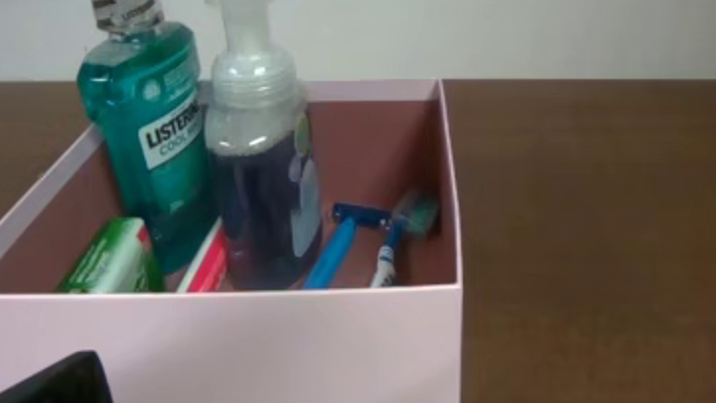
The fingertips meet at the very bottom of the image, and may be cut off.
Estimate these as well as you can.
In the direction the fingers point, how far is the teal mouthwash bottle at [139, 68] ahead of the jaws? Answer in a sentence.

The remaining forward travel before the fingers are even with the teal mouthwash bottle at [139, 68] is 23 cm.

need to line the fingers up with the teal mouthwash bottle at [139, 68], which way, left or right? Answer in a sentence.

Aligning the TCP with the teal mouthwash bottle at [139, 68] requires a shift to the left.

